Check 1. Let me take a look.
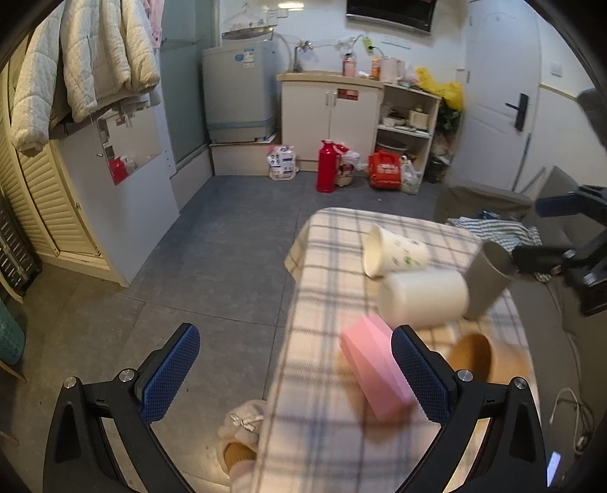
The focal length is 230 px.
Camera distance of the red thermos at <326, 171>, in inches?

57.2

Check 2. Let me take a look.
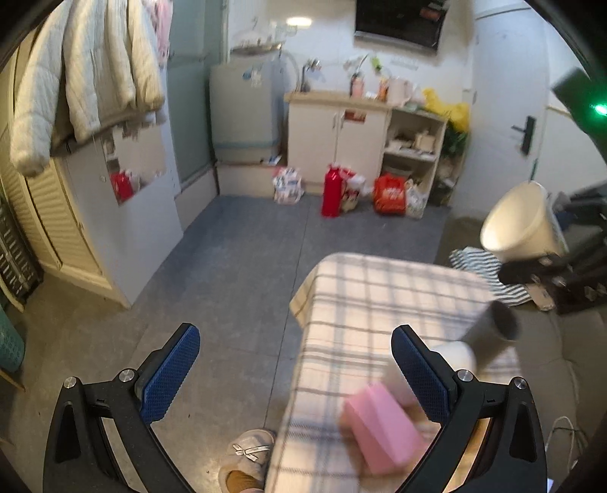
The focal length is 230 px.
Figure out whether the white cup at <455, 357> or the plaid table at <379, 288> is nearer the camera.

white cup

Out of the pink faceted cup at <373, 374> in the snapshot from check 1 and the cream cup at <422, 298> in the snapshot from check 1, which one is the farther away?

cream cup

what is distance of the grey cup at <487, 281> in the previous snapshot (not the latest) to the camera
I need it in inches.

8.6

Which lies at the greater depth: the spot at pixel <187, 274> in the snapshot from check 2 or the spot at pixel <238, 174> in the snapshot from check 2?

spot at pixel <238, 174> in the snapshot from check 2

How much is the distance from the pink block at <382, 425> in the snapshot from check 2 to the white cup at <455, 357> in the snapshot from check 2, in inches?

4.8

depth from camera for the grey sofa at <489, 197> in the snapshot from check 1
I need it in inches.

29.8

